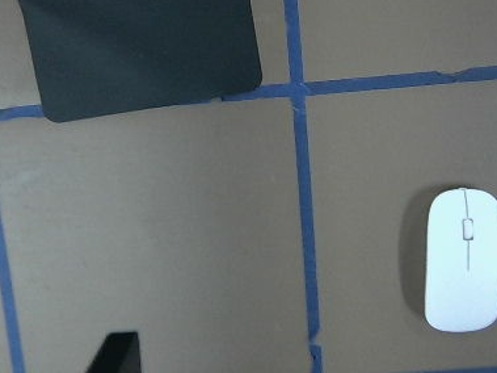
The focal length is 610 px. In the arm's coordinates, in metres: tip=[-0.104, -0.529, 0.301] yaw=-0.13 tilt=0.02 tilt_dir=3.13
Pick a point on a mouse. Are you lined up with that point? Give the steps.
Mouse: at (464, 233)
Spot straight below the gripper: (301, 160)
Offset right in the image ≈ 0.121 m
Offset up in the image ≈ -0.055 m
Image right, in the arm's axes = (cos(yaw), sin(yaw)) = (cos(-0.13), sin(-0.13)) = (0.992, -0.130)
Image up, in the arm's axes = (-sin(yaw), cos(yaw)) = (0.130, 0.992)
Move = offset right × image right + offset up × image up = 0.121 × (0.992, -0.130) + (-0.055) × (0.130, 0.992) = (0.113, -0.070) m
New position = tip + move = (-0.104, -0.529) + (0.113, -0.070) = (0.009, -0.599) m
Distance to move = √(0.113² + (-0.070)²) = 0.133 m
Lined up (within 0.02 m)? 0.133 ≥ 0.02, so no
